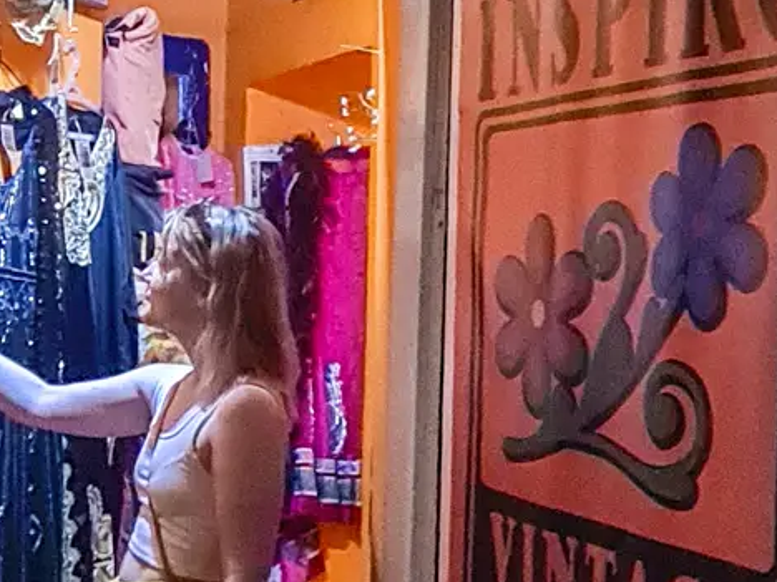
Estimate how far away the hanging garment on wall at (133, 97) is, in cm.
458.2
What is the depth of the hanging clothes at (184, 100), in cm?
518.0
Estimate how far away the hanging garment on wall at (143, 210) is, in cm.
443.0
